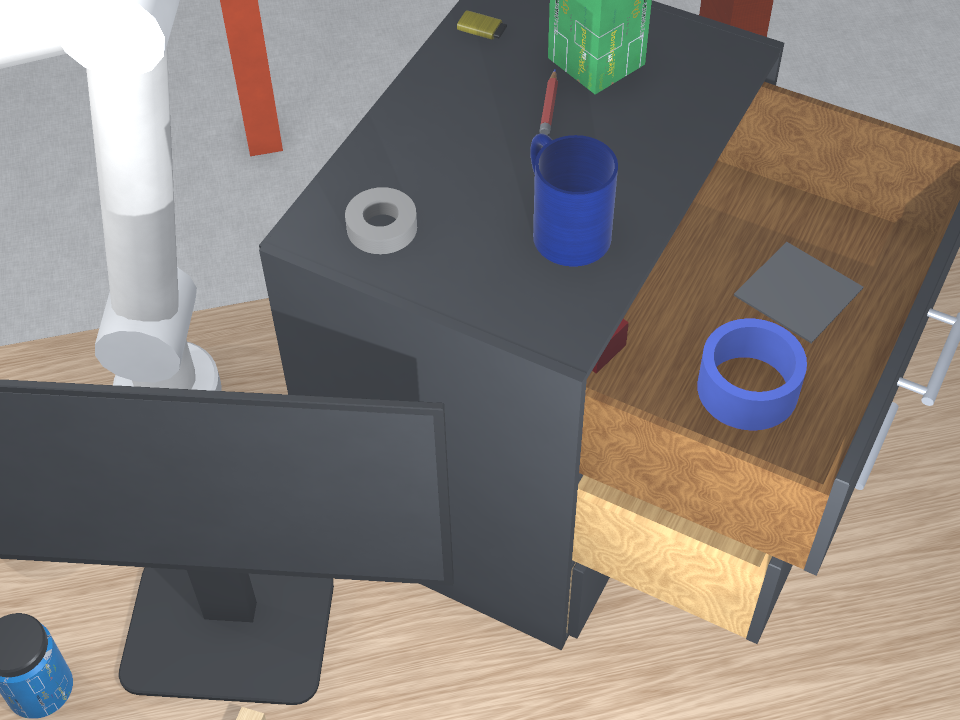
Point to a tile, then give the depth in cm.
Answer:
[798,292], 145.5 cm

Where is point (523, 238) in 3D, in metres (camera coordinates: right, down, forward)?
(0.039, -0.108, 1.291)

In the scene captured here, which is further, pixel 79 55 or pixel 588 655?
pixel 588 655

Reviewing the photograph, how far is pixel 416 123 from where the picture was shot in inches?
54.35

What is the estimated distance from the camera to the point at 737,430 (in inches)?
53.47

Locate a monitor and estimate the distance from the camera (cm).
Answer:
(225, 518), 140.9 cm

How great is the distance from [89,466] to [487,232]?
1.416 feet

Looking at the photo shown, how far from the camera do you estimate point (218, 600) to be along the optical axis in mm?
1573

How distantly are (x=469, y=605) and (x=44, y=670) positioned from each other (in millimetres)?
460

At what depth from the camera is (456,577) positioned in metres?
1.588

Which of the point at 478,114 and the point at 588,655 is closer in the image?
the point at 478,114

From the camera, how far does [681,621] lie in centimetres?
161.6

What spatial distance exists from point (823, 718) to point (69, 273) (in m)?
2.055

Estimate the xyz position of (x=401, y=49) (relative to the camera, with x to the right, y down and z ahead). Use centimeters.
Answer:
(-19.0, -75.1, 349.7)

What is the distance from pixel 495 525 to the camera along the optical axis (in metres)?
1.454

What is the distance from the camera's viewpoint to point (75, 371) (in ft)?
6.020

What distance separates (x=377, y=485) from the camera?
134.0 cm

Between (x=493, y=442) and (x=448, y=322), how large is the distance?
0.153 meters

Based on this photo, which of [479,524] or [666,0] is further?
[666,0]
